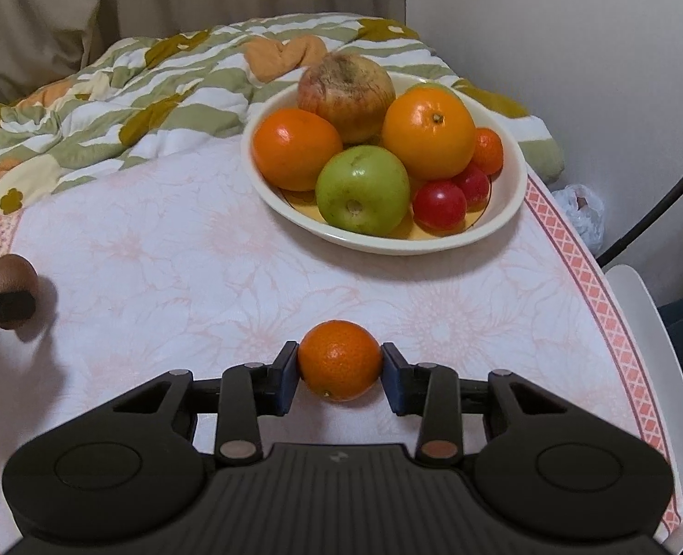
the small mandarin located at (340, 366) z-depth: 125 mm
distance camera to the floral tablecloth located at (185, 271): 200 mm
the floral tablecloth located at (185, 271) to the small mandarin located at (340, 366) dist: 128 mm
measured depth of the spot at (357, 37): 780 mm
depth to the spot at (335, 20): 863 mm
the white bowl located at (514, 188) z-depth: 197 mm
